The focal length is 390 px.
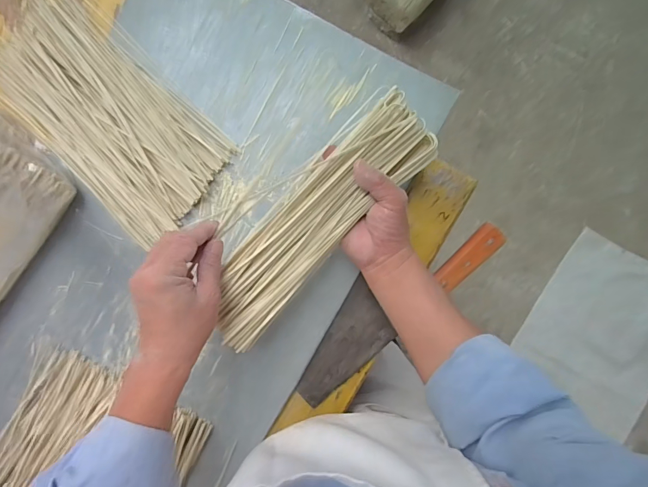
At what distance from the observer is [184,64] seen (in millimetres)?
458

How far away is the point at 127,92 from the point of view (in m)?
0.439

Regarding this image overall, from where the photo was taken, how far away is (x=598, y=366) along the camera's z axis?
1290 millimetres

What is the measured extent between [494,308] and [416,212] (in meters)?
1.015

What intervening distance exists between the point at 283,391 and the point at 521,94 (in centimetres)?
121.1

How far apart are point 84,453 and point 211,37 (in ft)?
1.456

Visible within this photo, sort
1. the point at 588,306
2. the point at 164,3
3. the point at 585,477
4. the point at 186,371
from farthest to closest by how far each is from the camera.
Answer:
1. the point at 588,306
2. the point at 164,3
3. the point at 186,371
4. the point at 585,477

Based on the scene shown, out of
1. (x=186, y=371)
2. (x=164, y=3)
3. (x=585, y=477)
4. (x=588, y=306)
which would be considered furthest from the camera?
(x=588, y=306)

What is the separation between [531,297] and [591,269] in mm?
203

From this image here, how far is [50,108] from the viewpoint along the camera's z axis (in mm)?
443

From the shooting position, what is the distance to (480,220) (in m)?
1.298

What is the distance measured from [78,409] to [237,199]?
12.73 inches

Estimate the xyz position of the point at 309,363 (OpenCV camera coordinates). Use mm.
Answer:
(-19, 147, 478)

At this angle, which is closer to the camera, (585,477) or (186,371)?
(585,477)

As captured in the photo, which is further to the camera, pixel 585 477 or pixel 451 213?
pixel 451 213

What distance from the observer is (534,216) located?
1.314m

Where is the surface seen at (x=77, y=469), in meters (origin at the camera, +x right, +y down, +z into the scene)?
(-0.179, 0.164, 0.277)

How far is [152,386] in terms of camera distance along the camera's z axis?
1.001 ft

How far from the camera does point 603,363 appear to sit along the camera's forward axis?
50.84 inches

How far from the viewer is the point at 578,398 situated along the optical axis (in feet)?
4.312

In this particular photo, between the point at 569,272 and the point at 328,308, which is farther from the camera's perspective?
the point at 569,272

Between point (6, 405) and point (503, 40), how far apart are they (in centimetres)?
148.9

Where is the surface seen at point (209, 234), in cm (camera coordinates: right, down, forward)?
(-9.9, -0.8, 33.0)
